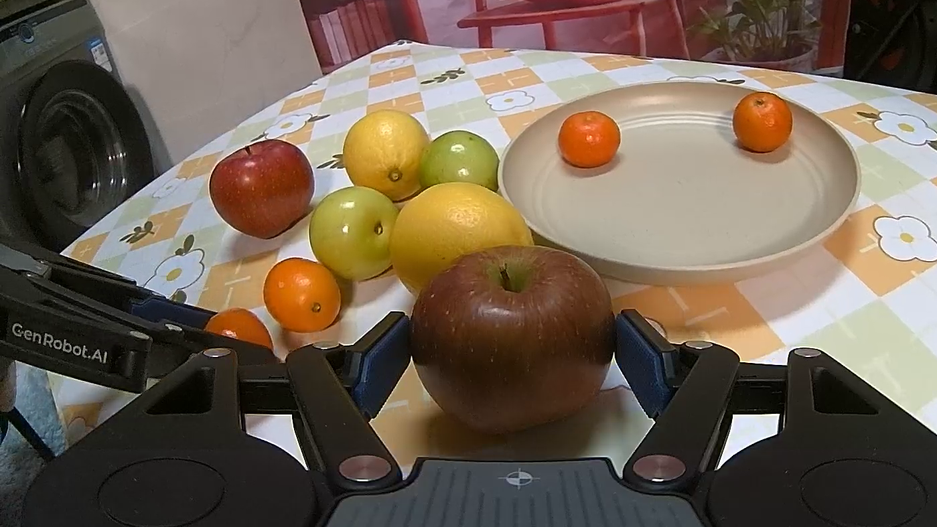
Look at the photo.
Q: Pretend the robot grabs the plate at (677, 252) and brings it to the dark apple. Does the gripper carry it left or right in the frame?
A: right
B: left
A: B
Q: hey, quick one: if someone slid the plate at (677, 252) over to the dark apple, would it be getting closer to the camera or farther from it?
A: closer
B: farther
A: A
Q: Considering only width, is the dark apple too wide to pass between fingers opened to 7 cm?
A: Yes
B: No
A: B
